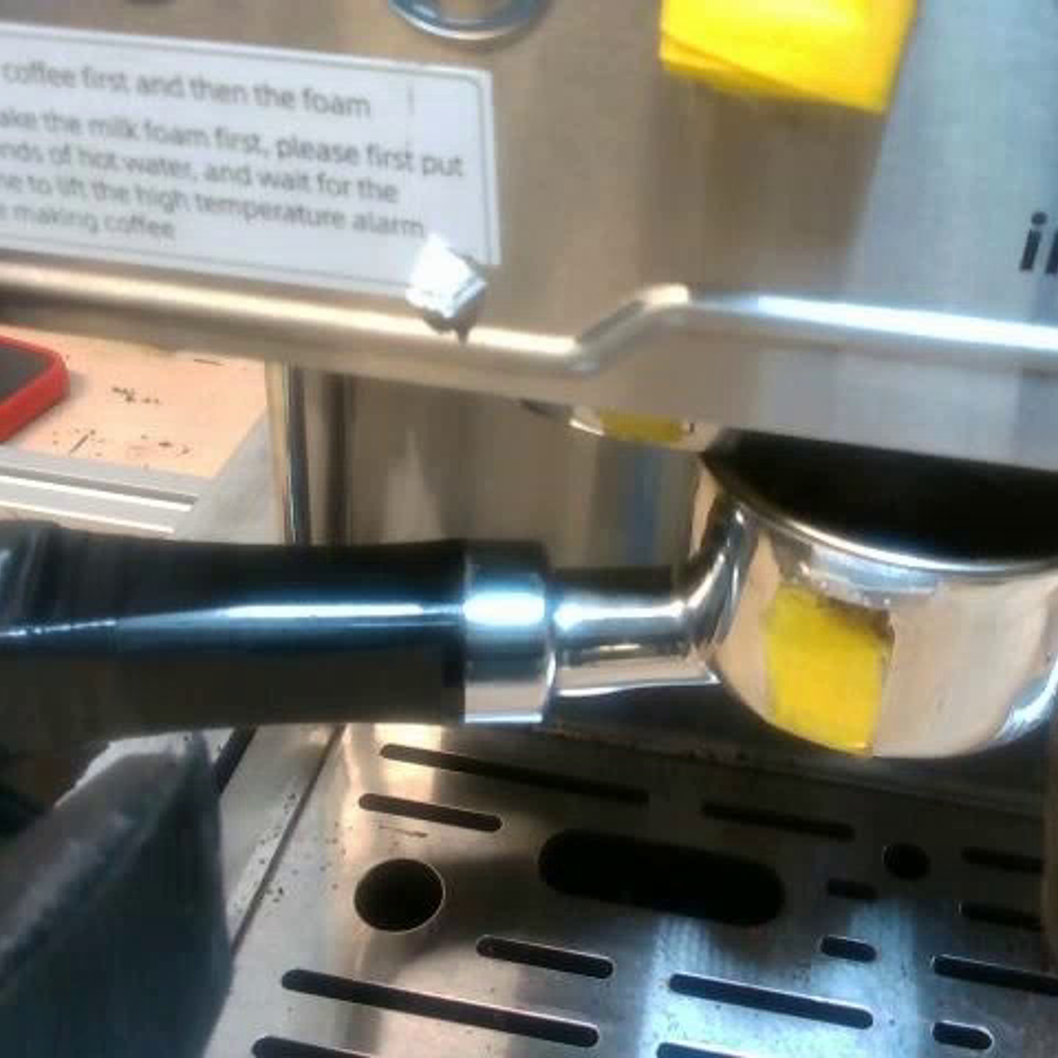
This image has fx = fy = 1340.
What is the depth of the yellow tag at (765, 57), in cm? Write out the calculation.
Physical span ≈ 2.2 cm
Edge pixels: (660, 57), (900, 57)
Apparent span = 900 − 660 = 240 px
Depth = focal length × physical span ÷ apparent span = 1340 × 2.2 ÷ 240 = 12.3 cm
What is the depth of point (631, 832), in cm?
31.9
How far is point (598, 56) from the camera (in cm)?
12.9
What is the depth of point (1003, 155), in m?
0.130
